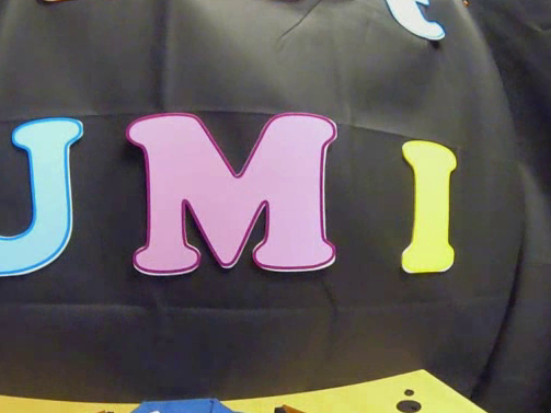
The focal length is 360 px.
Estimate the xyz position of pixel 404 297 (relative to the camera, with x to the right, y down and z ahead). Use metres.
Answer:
(0.289, 0.206, 0.702)

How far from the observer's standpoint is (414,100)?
677mm

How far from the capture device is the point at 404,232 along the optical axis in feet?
2.238

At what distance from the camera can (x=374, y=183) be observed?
0.652 meters

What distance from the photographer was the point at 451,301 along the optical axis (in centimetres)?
74.7

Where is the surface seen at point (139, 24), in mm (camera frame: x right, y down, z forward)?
(-212, -387, 523)

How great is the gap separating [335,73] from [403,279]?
0.477 metres

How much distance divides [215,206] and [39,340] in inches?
17.64

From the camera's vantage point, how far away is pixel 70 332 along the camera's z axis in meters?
0.526

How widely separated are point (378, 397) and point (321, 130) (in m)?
0.602

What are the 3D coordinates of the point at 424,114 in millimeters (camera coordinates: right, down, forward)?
(327, -230, 684)

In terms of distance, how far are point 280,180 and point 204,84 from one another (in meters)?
0.226

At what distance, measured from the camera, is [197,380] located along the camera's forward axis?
594mm

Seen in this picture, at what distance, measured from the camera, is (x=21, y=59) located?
45.9 centimetres

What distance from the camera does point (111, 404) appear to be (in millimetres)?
553

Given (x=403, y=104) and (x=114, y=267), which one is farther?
(x=403, y=104)

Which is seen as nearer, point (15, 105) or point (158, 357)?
point (15, 105)

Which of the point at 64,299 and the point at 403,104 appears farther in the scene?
the point at 403,104

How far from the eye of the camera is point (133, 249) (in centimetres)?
55.2

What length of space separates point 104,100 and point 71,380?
2.045 ft

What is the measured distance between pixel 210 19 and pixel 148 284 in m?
0.566
